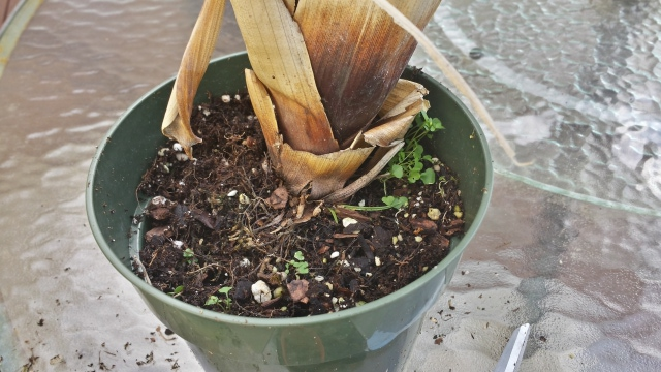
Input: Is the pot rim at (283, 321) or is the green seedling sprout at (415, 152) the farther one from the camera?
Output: green seedling sprout
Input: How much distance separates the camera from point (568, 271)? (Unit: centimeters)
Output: 47.8
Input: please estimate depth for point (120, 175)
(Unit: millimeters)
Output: 378
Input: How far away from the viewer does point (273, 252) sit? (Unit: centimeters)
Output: 35.9
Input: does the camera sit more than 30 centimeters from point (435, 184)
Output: yes
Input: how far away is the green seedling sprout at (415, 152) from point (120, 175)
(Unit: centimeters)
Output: 13.8
